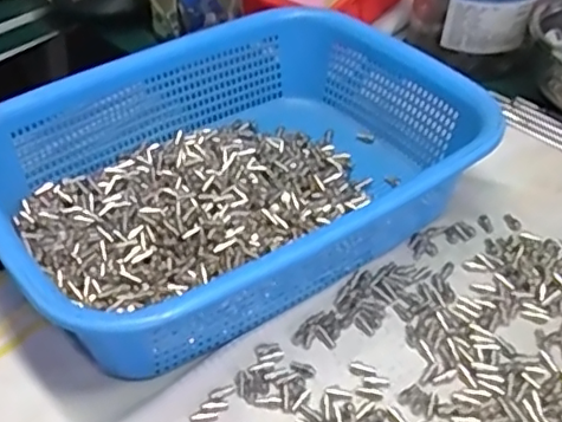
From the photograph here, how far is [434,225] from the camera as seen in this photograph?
0.414 m

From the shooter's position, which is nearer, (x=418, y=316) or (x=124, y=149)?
(x=418, y=316)

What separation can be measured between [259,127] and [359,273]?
15.1 centimetres

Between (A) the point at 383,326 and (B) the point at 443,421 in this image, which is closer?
(B) the point at 443,421

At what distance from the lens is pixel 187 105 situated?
469 millimetres

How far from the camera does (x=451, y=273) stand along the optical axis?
1.279ft

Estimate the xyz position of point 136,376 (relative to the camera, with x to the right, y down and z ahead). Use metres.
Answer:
(-0.073, 0.084, 0.329)

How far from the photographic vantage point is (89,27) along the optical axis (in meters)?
0.594

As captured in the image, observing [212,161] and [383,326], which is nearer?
[383,326]

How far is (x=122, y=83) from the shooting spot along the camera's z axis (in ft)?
1.411

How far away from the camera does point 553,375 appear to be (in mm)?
340

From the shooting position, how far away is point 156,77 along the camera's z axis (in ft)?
1.451

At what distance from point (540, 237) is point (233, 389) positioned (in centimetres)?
21.0

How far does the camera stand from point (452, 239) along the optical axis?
1.347 feet

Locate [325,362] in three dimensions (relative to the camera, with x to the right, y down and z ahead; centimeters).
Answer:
(2.3, 7.9, 34.5)

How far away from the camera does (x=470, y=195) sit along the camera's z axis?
1.421 feet

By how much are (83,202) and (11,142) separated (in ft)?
0.193

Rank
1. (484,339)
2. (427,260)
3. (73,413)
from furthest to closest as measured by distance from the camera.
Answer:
(427,260)
(484,339)
(73,413)

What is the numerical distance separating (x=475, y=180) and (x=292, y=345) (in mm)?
176

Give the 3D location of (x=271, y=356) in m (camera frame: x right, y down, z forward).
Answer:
(-0.005, 0.076, 0.344)

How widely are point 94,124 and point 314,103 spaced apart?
0.552 ft

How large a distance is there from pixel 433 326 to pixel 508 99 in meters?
0.222

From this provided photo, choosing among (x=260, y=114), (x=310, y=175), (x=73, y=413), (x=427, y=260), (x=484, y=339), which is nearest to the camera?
(x=73, y=413)
